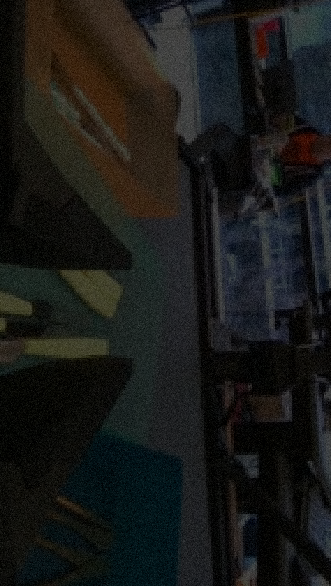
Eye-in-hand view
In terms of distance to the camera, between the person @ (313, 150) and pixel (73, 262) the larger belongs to the person @ (313, 150).
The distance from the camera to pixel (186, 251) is 744 millimetres.
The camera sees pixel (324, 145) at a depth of 2321 millimetres.
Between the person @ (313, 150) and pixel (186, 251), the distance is 1910 millimetres.
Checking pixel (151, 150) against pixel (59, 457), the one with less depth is pixel (59, 457).
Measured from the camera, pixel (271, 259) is 3013 millimetres away.
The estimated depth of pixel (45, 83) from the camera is 313 millimetres.
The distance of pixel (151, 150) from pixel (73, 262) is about 505 millimetres.
